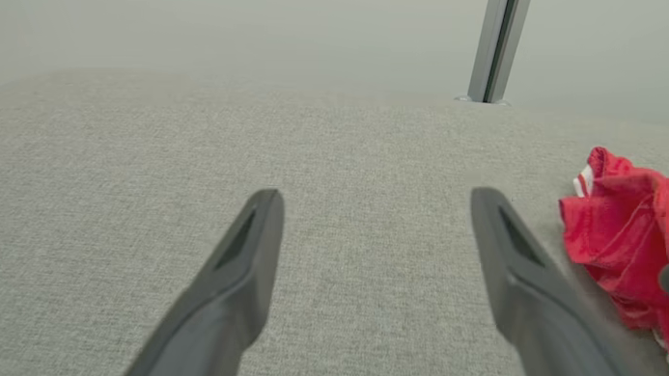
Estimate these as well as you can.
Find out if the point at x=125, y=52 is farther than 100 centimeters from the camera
No
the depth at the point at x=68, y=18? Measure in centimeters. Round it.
83 centimeters
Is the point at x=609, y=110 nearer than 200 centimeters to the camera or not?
Yes
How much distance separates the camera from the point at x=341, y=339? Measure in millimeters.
224 millimeters
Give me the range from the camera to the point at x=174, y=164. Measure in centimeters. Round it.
34 centimeters
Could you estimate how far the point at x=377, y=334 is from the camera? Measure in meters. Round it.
0.23 meters
